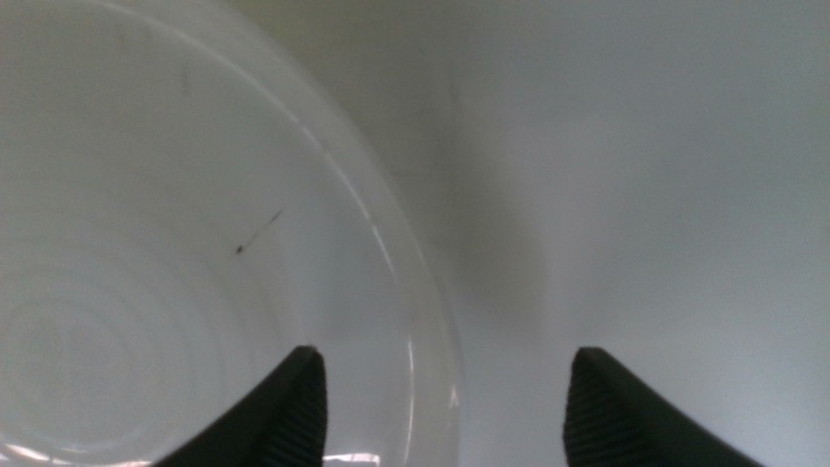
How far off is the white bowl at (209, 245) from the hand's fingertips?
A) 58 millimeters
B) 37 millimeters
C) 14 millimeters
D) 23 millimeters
A)
